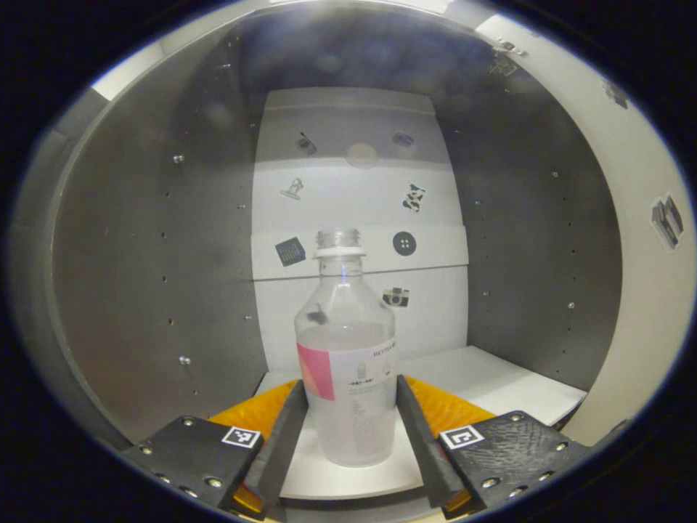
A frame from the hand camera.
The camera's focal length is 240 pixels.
- In the actual world, pixel x=398, y=182 is how far from pixel x=464, y=181, in centimetres?
- Best guess: 12 centimetres.
- what's the gap in depth from pixel x=546, y=215 to pixel x=464, y=181
In centimetres, please.
- by 16 centimetres
- How far into the scene is pixel x=237, y=103, counting from the camera, in centimetres?
- Estimated at 21 centimetres.
- How far back from the lens is pixel x=268, y=266, in centimetres?
- Its depth is about 33 centimetres.
- Tell me the distance from the camera to pixel x=398, y=182. In centimetres, please.
- Somewhere near 37 centimetres.
- Say the depth of pixel x=300, y=302. In centimetres, please.
- Looks like 33 centimetres.
- What's the camera's distance to pixel x=264, y=407, in centimetres?
- Somewhere near 10 centimetres.
